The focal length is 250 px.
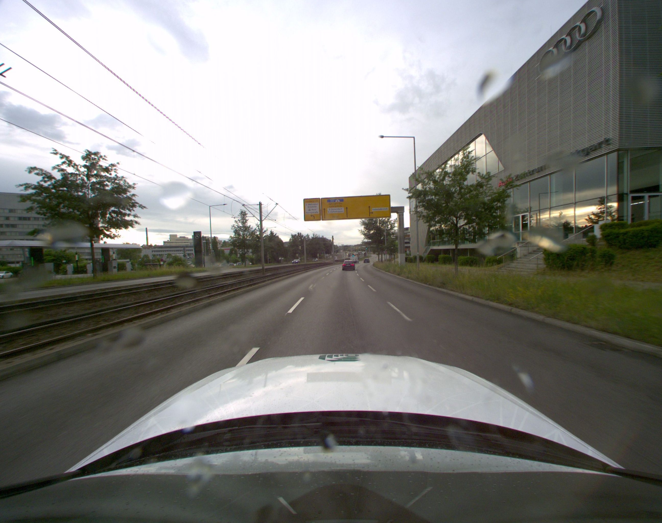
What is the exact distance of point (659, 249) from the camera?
37.4 feet

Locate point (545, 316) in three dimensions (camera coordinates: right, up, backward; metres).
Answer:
(5.16, -1.36, -6.09)

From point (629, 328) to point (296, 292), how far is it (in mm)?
10440

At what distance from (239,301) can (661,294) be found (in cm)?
1161

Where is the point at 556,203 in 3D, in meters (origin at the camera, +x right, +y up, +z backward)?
(21.66, 5.52, -24.33)

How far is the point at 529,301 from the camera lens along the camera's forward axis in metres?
7.15

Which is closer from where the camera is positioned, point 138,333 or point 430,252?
point 138,333

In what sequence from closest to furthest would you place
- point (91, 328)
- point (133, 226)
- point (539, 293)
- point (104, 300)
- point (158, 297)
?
point (91, 328)
point (539, 293)
point (104, 300)
point (158, 297)
point (133, 226)

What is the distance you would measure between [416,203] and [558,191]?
20000 mm

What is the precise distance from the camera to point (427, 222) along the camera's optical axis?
592 inches

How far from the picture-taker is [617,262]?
1208 centimetres

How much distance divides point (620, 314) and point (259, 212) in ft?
84.8

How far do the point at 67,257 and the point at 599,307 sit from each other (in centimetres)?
11369

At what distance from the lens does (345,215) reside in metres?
28.7

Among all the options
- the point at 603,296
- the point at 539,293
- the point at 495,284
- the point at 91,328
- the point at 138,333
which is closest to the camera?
the point at 138,333

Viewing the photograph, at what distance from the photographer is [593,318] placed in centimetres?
530

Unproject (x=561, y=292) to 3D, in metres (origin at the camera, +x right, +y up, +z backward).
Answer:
(6.42, -0.91, -7.05)

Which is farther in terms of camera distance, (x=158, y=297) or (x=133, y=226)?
(x=133, y=226)

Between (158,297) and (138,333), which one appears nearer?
(138,333)

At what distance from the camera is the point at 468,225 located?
43.4 ft

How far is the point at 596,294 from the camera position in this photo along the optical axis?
6.64 meters

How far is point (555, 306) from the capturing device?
645cm

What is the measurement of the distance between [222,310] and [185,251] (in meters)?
44.7
